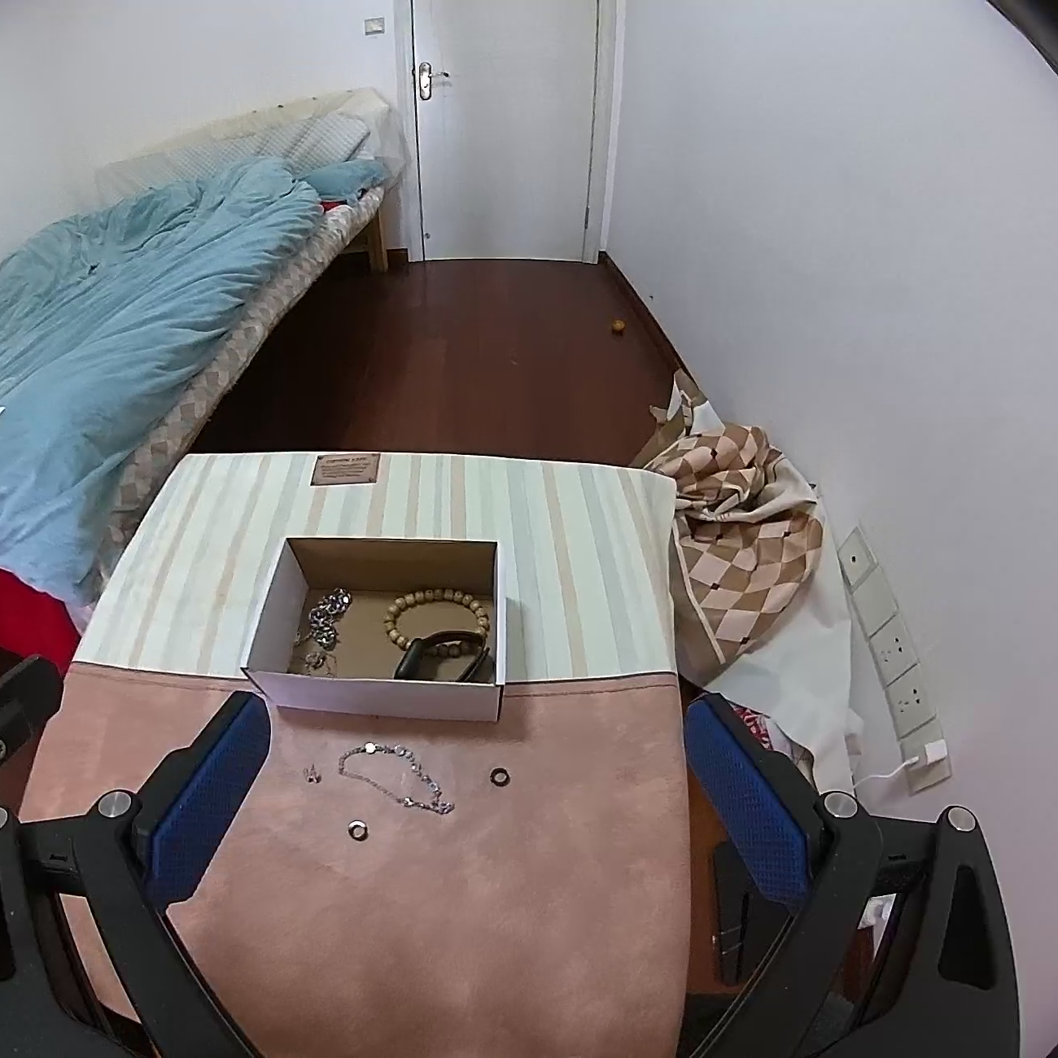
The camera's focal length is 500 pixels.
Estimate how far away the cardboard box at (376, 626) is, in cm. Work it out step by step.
Physical size ~ 13.7 cm
Endpoints: (373, 715), (379, 539)
Size in the image = sqrt((379 - 373)**2 + (715 - 539)**2) = 176 px
Depth = focal length * physical size / size in the image = 500 * 13.7 / 176 = 38.9 cm
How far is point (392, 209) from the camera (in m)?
1.95
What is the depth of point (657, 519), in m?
0.52
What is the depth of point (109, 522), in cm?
51.9
